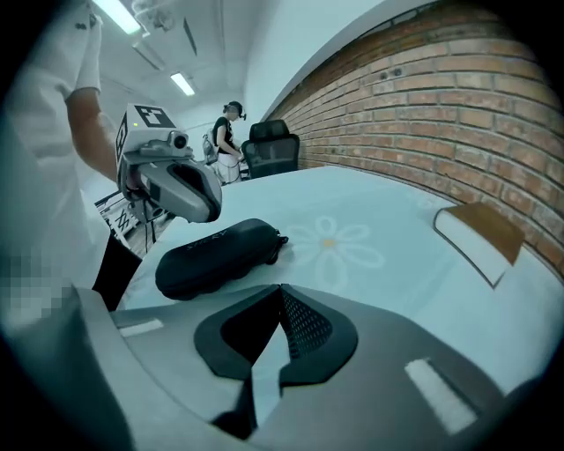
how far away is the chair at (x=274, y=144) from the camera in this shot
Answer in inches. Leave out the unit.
40.5
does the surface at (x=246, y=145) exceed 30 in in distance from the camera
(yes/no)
yes
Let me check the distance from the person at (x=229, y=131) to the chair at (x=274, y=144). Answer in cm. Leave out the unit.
61.9
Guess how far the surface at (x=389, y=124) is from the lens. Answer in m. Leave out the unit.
0.380
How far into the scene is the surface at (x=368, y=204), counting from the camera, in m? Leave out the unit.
0.282
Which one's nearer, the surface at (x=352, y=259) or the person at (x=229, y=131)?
surface at (x=352, y=259)
